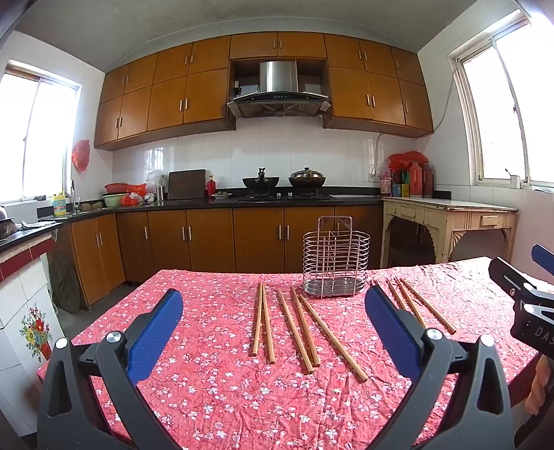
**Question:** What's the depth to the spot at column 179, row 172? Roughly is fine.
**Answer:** 2.0 m

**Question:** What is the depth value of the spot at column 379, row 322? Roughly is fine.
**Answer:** 0.1 m

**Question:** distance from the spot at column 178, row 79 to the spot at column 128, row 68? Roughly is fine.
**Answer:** 0.8 m

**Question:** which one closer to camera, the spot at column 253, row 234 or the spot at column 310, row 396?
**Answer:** The spot at column 310, row 396

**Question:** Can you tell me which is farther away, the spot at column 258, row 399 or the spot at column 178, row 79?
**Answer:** The spot at column 178, row 79

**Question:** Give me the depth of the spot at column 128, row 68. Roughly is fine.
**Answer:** 1.5 m

